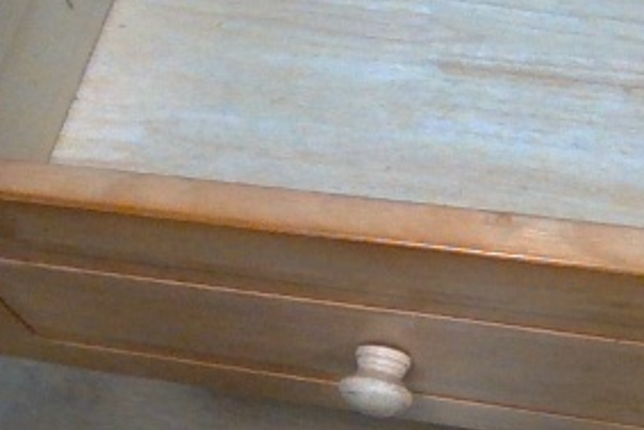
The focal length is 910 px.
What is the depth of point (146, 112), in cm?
39.9
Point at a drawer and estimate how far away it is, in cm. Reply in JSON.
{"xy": [469, 80], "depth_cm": 38.3}
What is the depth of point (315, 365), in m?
0.326
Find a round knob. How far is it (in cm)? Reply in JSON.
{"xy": [378, 381], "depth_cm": 29.2}
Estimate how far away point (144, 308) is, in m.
0.314
